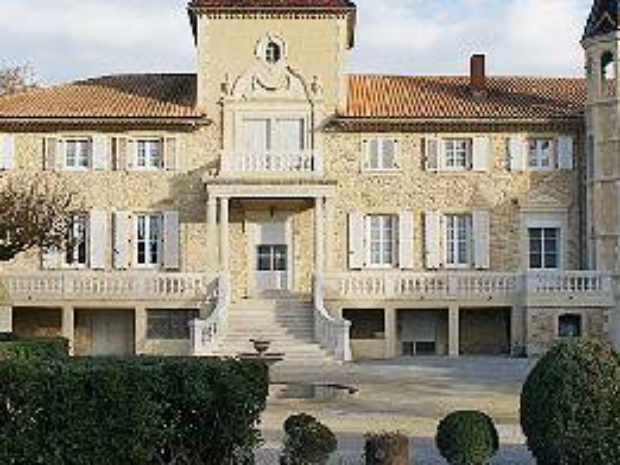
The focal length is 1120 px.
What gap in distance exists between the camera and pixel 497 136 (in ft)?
120

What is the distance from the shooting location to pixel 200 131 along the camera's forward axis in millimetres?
36307

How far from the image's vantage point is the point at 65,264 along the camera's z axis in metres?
35.9

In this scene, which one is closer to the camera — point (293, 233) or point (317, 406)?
point (317, 406)

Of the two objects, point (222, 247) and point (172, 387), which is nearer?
point (172, 387)

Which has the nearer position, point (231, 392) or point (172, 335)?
point (231, 392)

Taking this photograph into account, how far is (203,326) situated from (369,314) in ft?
22.8

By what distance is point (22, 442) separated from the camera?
1102 centimetres

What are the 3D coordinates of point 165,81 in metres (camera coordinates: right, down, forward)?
(-5.02, -5.22, 39.01)

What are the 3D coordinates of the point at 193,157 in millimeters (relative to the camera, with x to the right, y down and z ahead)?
(-3759, -2414, 36322)

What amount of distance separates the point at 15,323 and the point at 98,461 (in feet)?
80.1

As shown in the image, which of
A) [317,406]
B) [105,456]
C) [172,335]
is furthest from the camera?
[172,335]

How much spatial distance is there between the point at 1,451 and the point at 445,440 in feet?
14.9

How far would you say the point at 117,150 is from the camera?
36.3m

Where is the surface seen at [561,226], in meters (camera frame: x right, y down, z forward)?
(8.20, -0.19, 36.55)

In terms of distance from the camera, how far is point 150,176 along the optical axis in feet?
119

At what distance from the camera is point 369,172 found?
36450 mm

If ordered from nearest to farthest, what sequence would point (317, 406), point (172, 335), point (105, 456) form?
1. point (105, 456)
2. point (317, 406)
3. point (172, 335)

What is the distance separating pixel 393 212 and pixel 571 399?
25135mm

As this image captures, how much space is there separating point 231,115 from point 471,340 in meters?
10.6

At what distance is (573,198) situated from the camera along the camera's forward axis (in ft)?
120

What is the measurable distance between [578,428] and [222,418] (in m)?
3.62

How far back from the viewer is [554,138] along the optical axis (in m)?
36.6
